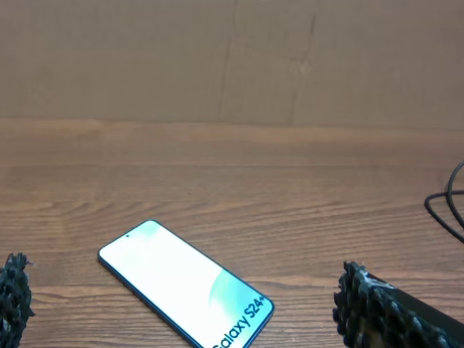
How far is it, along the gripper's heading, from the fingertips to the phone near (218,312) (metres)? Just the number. 0.119
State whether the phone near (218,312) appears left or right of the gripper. right
